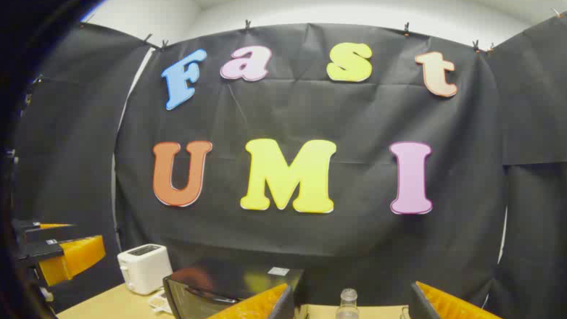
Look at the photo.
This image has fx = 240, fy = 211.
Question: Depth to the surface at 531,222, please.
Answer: I'd estimate 17.2 in.

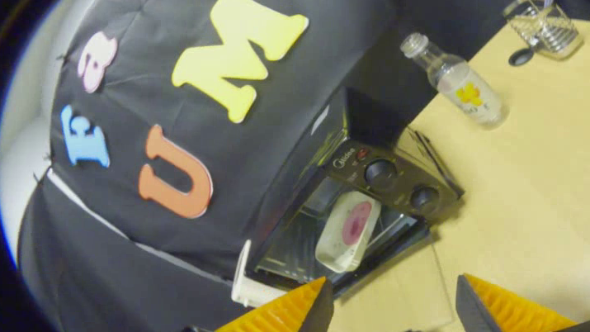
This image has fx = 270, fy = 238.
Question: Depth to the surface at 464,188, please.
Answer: I'd estimate 12.0 in.

